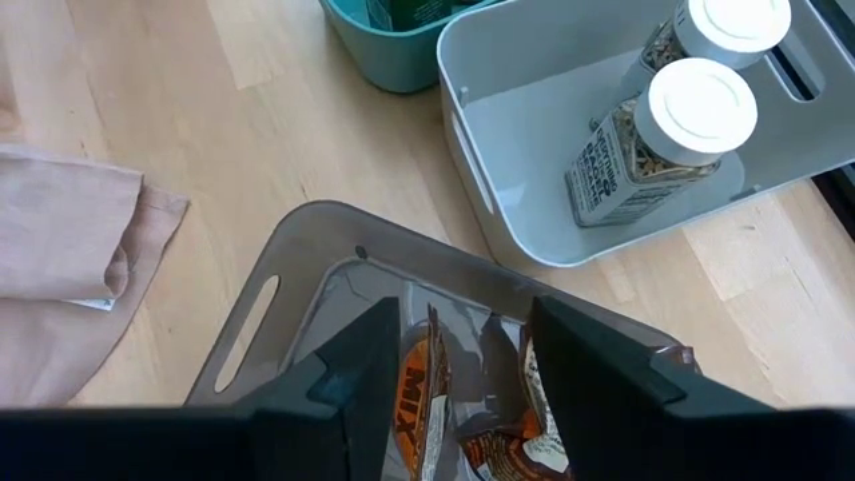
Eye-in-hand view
Is the teal bin @ column 393, row 54 further left than the gripper is? (yes/no)
Yes

Tell me the sideways distance I'd have to cover to line up with the white bin @ column 536, row 55. Use cm. Answer in a sentence.
Laterally, the white bin @ column 536, row 55 lies away from the gripper tips by 5.9 cm right.

Gripper needs to face the jar @ column 657, row 146. What's the shift across and up/down (cm)? Answer in a sentence.
The gripper is lined up with the jar @ column 657, row 146 once it moves 8.7 cm right and 2.9 cm up.

In the approach direction, what's the distance between the fingertips and the teal bin @ column 393, row 54 (cm)? Answer in a sentence.
Looking down the gripper's axis, the fingertips are behind the teal bin @ column 393, row 54 by 16.5 cm.

Using the camera on the wrist, should the hand be nudged up or down to point right at the white bin @ column 536, row 55? Answer in a sentence.
Aiming the end effector at the white bin @ column 536, row 55 requires, in the camera image, a move up.

